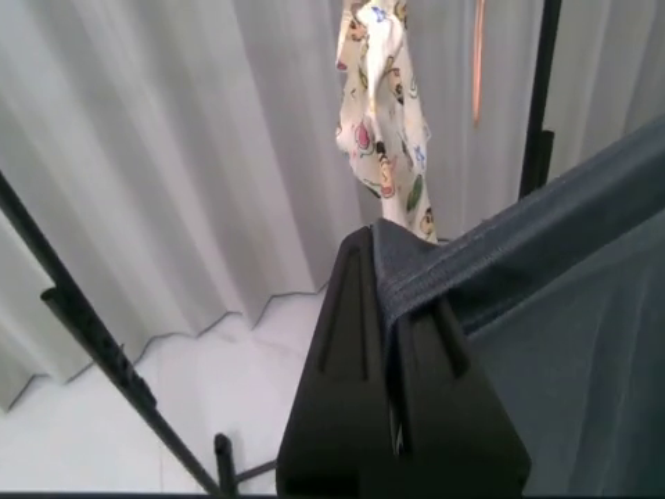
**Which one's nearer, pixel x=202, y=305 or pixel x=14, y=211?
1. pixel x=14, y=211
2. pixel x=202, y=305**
1. pixel x=14, y=211

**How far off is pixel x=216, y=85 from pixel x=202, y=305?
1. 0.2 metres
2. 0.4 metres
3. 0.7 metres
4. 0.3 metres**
3. 0.7 metres

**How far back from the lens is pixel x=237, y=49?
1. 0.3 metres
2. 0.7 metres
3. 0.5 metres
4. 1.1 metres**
4. 1.1 metres

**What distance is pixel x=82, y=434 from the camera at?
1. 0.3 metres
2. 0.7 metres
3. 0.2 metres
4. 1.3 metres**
4. 1.3 metres

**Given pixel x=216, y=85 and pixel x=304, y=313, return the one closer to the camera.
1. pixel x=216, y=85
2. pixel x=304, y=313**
1. pixel x=216, y=85

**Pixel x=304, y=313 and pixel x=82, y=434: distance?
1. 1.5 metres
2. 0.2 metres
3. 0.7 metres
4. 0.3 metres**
3. 0.7 metres

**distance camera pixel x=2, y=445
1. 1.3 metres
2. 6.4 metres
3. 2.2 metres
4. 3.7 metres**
1. 1.3 metres

